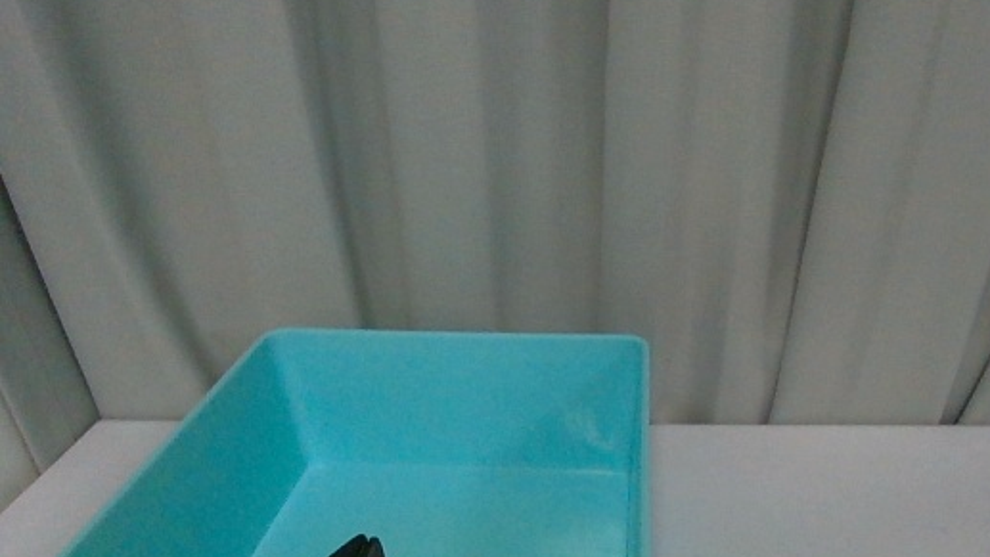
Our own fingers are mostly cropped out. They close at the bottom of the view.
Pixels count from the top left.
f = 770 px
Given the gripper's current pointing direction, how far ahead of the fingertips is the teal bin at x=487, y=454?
340 millimeters.

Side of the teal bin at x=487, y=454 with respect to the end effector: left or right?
Going by the photo, left.

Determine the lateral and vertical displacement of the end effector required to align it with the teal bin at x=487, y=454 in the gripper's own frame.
Move the gripper 91 millimeters to the left and 229 millimeters down.

